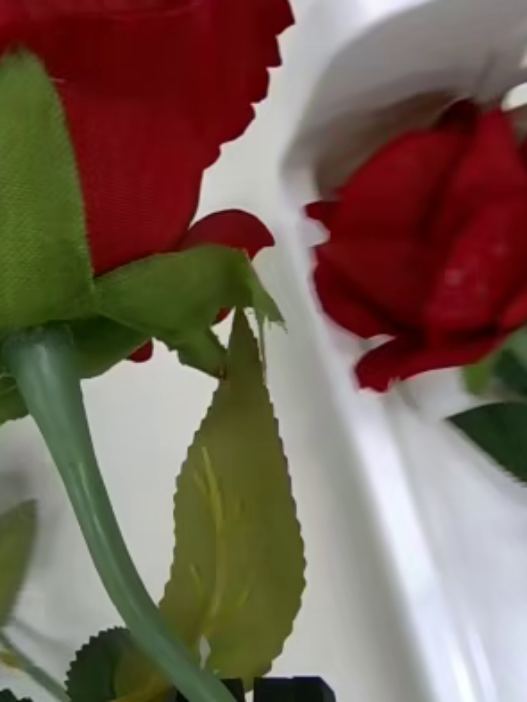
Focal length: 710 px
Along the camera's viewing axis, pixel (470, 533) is 0.270 m out.
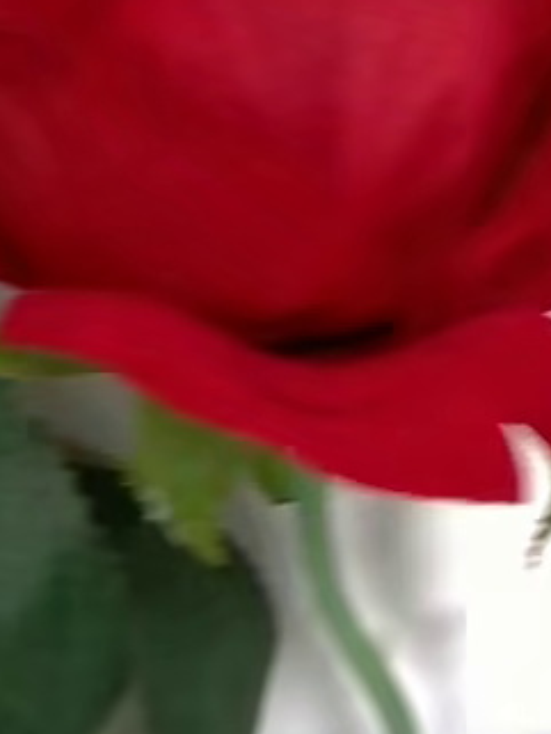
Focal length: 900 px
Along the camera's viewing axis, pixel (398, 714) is 0.133 m out.
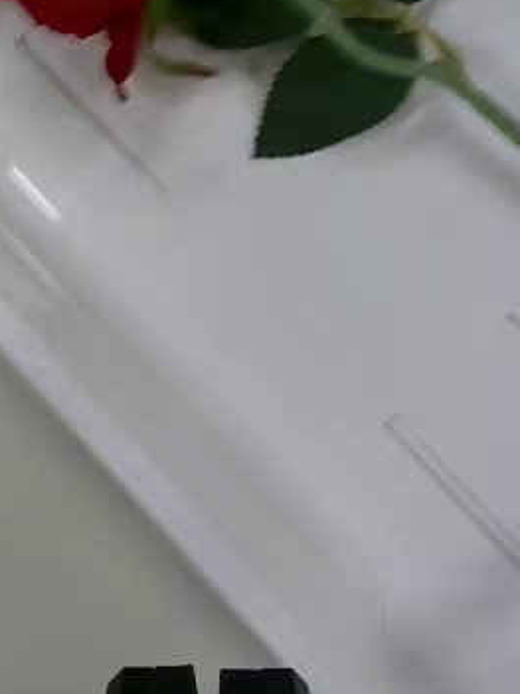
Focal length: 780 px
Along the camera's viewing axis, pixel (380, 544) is 0.260 m out.
